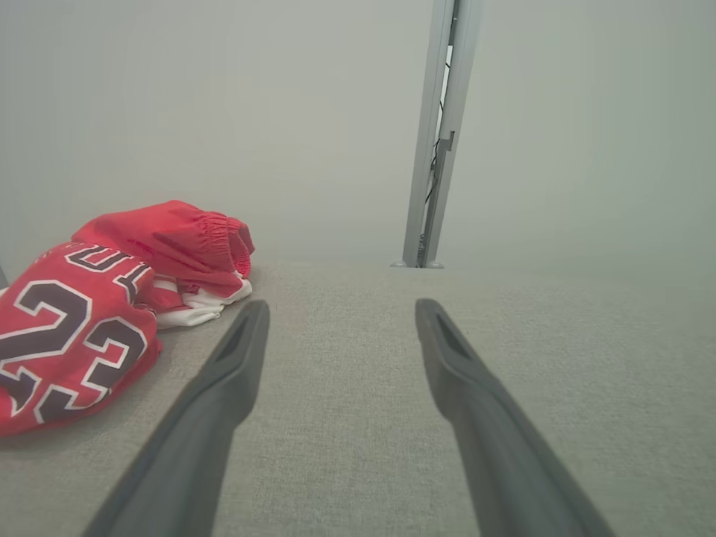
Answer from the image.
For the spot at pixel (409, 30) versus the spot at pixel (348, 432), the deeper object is the spot at pixel (409, 30).
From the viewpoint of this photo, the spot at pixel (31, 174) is 68.5 cm away.
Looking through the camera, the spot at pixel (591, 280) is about 46.0 cm away.
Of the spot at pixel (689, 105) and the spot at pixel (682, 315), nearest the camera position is the spot at pixel (682, 315).
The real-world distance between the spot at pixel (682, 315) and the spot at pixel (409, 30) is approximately 51.7 cm.
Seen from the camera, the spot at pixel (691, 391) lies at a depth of 27.8 cm.
